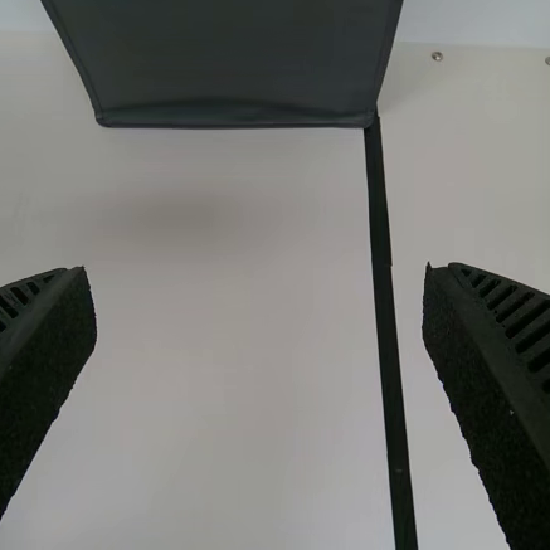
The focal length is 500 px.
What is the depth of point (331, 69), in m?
0.461
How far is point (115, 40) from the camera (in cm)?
42.5
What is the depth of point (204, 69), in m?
0.452
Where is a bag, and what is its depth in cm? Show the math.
Pixel: (185, 37)
Opposite edges: (61, 36), (393, 36)
Size in the image = 393 - 61 = 332 px
Real size ≈ 28.9 cm
Depth = focal length * real size / size in the image = 500 * 28.9 / 332 = 43.5 cm
